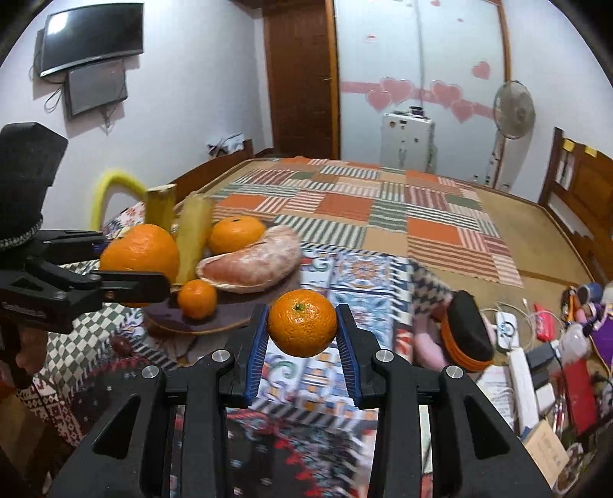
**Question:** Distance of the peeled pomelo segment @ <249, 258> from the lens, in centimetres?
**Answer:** 22.0 cm

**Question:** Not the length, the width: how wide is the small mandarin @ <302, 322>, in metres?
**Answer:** 0.032 m

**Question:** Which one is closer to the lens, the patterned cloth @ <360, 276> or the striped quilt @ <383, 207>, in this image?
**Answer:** the patterned cloth

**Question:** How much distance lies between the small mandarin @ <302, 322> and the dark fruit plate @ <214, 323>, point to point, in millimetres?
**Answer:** 121 mm

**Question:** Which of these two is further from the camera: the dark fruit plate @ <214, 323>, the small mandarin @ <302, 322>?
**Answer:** the dark fruit plate

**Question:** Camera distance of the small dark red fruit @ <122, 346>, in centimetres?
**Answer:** 17.2 cm

